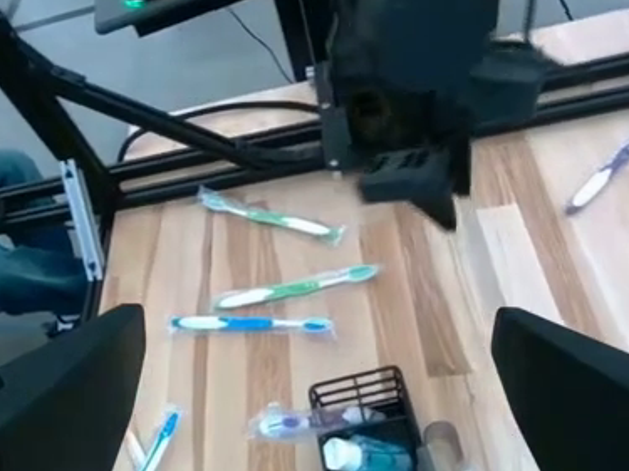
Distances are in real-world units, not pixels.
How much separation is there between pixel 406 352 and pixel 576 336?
458 mm

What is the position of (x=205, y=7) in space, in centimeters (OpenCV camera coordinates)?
(-19.1, -39.6, 93.1)

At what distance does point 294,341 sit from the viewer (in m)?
0.567

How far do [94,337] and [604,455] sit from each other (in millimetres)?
78

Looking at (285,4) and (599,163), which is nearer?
(599,163)

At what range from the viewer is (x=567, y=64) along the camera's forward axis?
2.291ft

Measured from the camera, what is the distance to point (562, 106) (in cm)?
66.5

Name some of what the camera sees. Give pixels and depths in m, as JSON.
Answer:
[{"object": "station", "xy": [319, 326], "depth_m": 0.563}]

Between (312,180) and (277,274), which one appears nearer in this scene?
(277,274)

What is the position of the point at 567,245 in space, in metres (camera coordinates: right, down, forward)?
(0.255, 0.010, 0.574)

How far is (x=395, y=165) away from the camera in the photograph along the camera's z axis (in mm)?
370

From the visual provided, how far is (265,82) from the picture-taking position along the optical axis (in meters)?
2.102

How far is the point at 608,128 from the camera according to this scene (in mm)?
652

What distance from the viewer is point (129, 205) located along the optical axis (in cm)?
72.3

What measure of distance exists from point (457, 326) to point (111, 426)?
49.3 cm

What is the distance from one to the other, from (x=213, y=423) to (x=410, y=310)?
22.7cm

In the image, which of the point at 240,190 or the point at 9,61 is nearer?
the point at 9,61

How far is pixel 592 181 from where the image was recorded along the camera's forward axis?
1.985 feet
